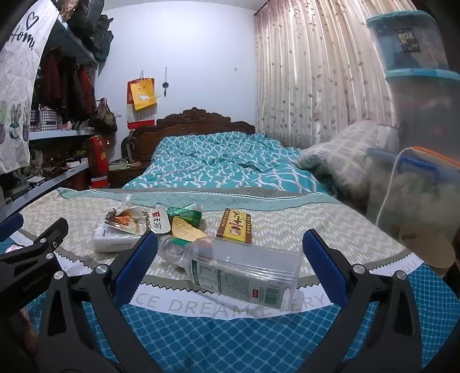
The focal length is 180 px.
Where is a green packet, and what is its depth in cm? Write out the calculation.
Location: (192, 213)
Edge pixels: (170, 206), (201, 217)
Apparent span = sqrt((201 - 170)^2 + (217 - 206)^2) = 33 px
Physical span ≈ 6.8 cm
Depth = focal length * physical span / apparent span = 180 * 6.8 / 33 = 37.1 cm
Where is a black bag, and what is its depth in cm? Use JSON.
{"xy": [103, 119], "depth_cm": 149.0}
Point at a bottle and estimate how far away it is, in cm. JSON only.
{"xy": [259, 275], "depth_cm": 15.5}
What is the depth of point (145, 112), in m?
1.940
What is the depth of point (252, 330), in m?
0.137
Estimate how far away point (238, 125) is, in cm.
234.2
